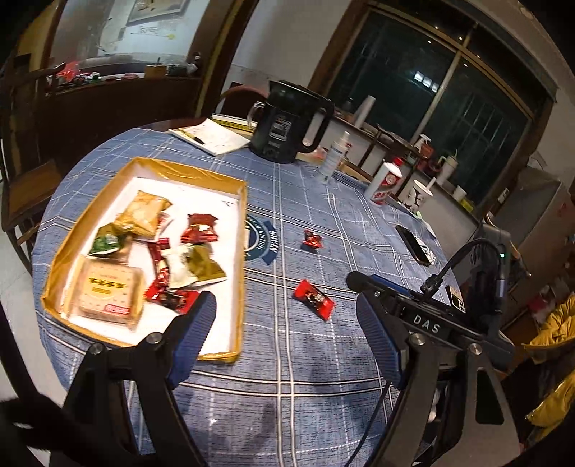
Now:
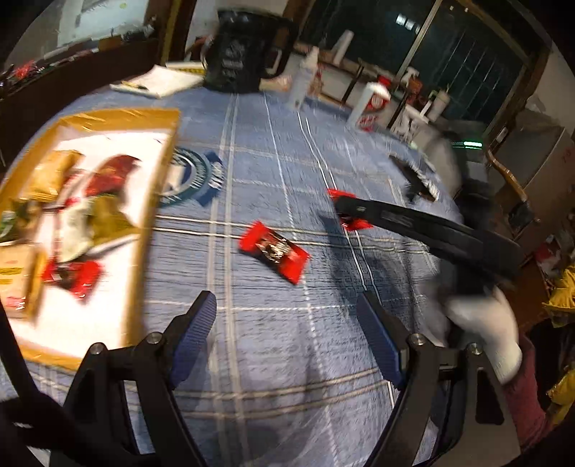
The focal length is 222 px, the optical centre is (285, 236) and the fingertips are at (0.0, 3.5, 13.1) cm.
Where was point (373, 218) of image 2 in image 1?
[377, 280]
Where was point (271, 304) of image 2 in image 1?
[312, 331]
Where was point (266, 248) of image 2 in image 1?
[311, 297]
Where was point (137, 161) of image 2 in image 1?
[216, 220]
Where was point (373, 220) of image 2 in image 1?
[377, 281]
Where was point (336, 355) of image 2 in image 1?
[349, 366]
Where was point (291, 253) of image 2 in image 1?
[325, 301]
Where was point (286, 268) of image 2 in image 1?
[321, 311]
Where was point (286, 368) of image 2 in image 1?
[319, 369]
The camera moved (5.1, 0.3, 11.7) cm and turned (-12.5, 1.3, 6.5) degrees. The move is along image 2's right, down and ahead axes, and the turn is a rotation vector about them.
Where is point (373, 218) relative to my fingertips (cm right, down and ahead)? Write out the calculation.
Match in image 1: (377, 280)
Lens distortion: small
With the camera's turn undone = (377, 280) rotated by (12.5, -1.3, -6.5) degrees = (371, 221)
Disparity in y = 221 - 218 = 3 px, too small to triangulate
Depth by eye ≈ 14.7 cm
Right of the camera ≈ 6.2 cm
Down from the camera ≈ -1.3 cm
Offset = (right, down, depth) - fingertips = (6.2, -1.3, 14.7) - (0.0, 3.5, 13.1) = (6.2, -4.8, 1.6) cm
Would the fingertips close on that exact spot? no
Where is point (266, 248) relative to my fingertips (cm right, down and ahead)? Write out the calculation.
Match in image 1: (311, 297)
Lens distortion: small
With the camera's turn undone = (311, 297) rotated by (12.5, -1.3, -6.5) degrees = (309, 244)
Disparity in x = 309 - 266 = 43 px
Pixels from centre = 309 - 285 = 24 px
Depth = (focal length × move right - pixels from centre × move ahead) / disparity = (222 × 5.1 - 24 × 11.7) / 43 = (1132.2 - 280.8) / 43 = 851.4 / 43 = 19.8 cm
Right of the camera = (x - centre x) × depth / focal length = (266 - 285) × 19.8 / 222 = -1.7 cm
Down from the camera = (y - centre y) × depth / focal length = (248 - 236) × 19.8 / 222 = 1.1 cm
Offset = (right, down, depth) - fingertips = (-1.7, 1.1, 19.8) - (0.0, 3.5, 13.1) = (-1.7, -2.4, 6.7) cm
Would the fingertips close on that exact spot? no
